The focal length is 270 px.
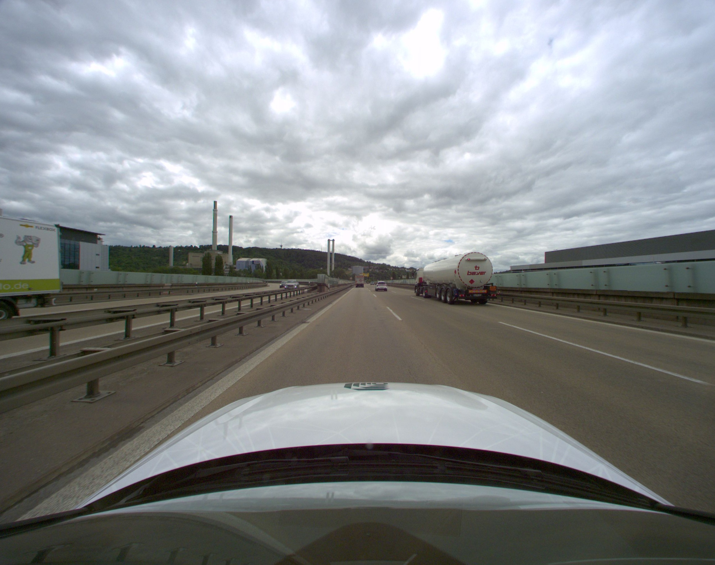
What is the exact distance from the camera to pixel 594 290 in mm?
12456

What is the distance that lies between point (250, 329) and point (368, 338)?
11.9 ft

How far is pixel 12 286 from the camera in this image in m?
8.34

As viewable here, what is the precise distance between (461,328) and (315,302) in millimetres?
11729

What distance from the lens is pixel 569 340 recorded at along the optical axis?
22.4ft

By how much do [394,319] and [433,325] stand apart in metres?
1.93

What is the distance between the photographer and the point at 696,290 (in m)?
8.79

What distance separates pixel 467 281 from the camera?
53.2 feet

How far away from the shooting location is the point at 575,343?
6383 mm

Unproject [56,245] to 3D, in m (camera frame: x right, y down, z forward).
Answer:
(-10.96, -1.24, 9.59)

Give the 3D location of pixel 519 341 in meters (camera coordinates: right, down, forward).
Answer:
(3.93, 1.49, 6.67)

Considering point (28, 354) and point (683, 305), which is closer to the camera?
point (28, 354)

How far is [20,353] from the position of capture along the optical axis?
15.7 ft

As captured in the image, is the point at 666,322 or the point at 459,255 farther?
the point at 459,255

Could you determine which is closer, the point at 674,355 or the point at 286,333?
the point at 674,355

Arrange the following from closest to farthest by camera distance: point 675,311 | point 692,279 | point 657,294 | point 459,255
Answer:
point 675,311
point 692,279
point 657,294
point 459,255

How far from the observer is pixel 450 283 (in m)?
19.1

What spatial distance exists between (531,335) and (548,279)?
10339mm

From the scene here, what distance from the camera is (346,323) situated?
9889mm

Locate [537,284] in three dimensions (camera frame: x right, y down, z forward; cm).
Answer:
(1092, 19, 1671)

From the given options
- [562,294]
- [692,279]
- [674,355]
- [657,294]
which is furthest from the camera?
[562,294]

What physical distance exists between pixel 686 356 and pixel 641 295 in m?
6.86

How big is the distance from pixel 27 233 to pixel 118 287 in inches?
615
